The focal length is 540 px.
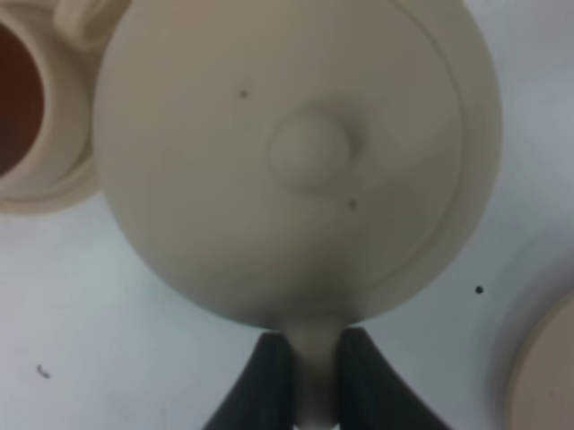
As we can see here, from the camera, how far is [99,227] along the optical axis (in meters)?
0.192

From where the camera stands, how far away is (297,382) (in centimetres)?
10.6

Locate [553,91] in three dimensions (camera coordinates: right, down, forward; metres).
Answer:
(0.099, -0.047, 0.207)

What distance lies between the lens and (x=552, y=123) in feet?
0.684

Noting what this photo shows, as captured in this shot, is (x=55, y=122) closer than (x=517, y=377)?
Yes

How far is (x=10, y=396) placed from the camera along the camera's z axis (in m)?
0.191

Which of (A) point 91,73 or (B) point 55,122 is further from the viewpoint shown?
(A) point 91,73

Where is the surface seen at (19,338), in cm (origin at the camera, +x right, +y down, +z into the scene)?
(-9.3, 4.2, 19.0)

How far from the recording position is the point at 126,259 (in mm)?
194

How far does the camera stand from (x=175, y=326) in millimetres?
197

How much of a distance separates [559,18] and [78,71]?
171 mm

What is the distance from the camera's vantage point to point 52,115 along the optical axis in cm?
14.6

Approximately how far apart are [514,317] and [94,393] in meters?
0.158

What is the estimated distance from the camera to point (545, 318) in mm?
213

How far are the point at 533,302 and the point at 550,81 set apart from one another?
84mm

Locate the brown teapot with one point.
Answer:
[296, 152]

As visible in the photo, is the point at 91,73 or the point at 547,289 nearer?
the point at 91,73

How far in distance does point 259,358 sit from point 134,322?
0.107 metres
